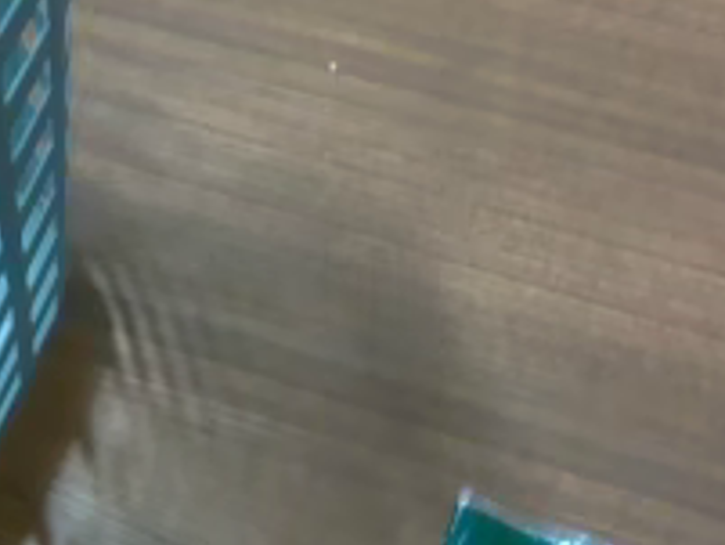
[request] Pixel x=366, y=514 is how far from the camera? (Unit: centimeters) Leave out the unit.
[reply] 40.4
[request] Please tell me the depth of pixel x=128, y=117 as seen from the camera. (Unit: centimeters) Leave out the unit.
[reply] 47.7
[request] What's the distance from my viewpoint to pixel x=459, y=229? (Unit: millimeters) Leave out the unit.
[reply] 466
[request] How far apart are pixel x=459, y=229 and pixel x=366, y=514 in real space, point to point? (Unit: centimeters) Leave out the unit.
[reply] 12.1
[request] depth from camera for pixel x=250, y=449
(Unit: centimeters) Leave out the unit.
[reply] 41.0
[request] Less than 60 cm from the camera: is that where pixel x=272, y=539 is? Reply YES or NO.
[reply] YES
